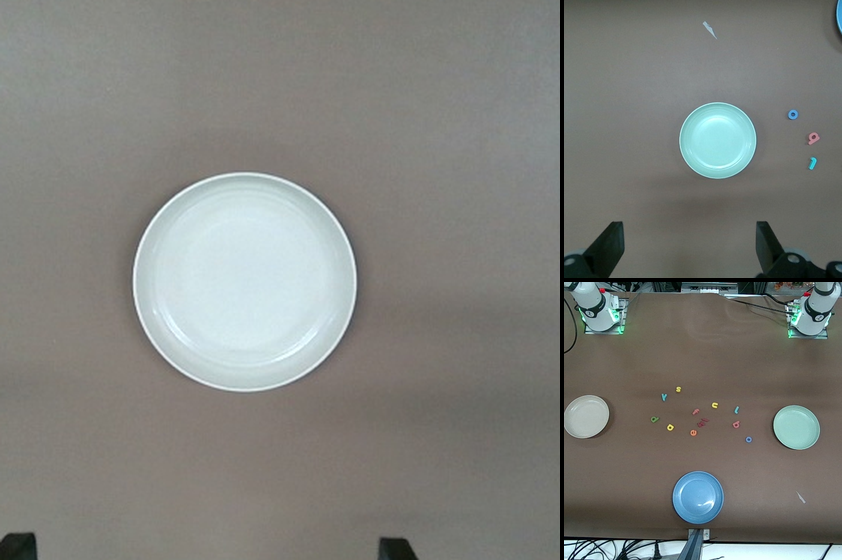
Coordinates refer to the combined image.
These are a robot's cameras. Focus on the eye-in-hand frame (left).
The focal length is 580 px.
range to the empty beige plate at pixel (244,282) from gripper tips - 388 millimetres
